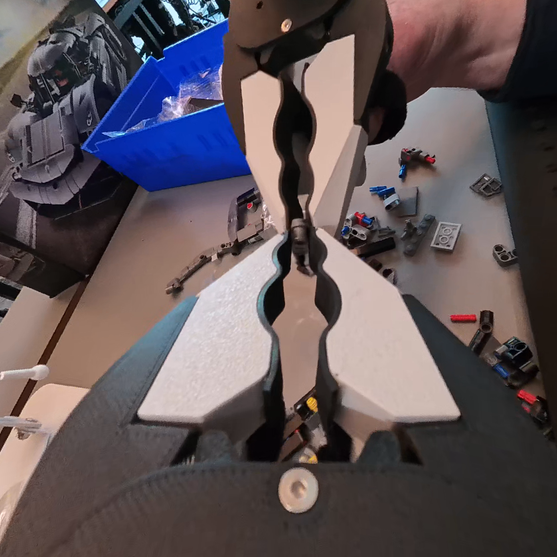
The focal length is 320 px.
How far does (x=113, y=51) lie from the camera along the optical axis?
0.520m

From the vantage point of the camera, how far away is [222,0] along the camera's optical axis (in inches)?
46.87

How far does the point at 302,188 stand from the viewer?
178 mm

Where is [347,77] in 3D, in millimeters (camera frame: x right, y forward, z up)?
(32, 137, 90)

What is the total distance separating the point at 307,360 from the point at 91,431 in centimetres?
20.3

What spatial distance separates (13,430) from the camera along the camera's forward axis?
384 mm

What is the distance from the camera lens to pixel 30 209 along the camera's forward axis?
42.2 cm

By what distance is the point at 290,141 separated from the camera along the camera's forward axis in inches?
6.65

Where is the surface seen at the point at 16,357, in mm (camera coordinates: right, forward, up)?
(-344, 463, -104)

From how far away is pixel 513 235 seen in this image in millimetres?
210

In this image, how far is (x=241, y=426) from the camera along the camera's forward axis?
2.82 inches

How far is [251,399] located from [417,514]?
3.6 cm

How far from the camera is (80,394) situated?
35.9 centimetres

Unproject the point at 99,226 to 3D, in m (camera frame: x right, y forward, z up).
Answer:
(-0.259, 0.495, 0.080)
